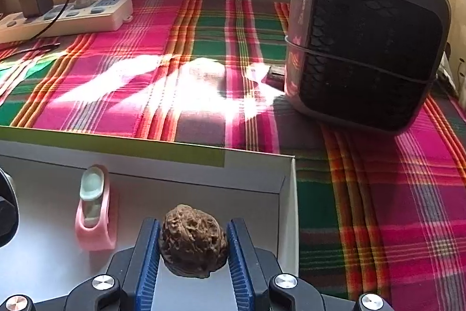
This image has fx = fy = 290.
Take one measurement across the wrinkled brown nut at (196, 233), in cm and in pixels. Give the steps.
True span ≈ 2.7 cm
Endpoints: (187, 277), (201, 210)
Span in the image = √((201 − 187)² + (277 − 210)²) = 68 px
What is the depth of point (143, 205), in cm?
17.4
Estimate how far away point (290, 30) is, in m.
0.188
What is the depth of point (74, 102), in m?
0.250
